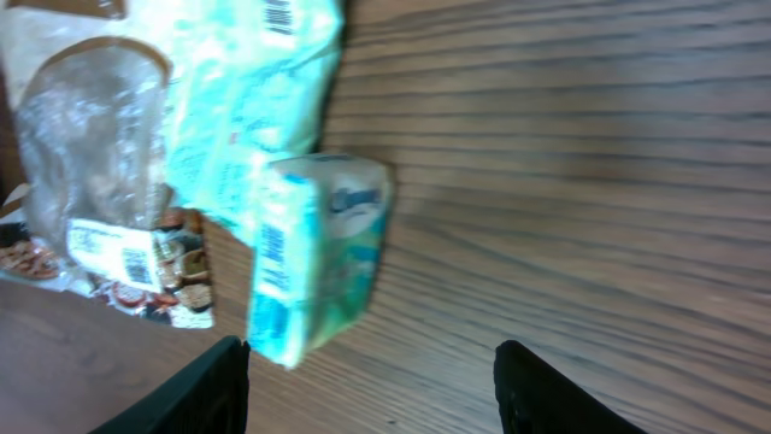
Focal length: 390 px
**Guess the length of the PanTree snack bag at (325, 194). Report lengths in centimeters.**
Approx. 7.4 cm

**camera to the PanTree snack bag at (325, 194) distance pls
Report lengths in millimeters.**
Approx. 126 mm

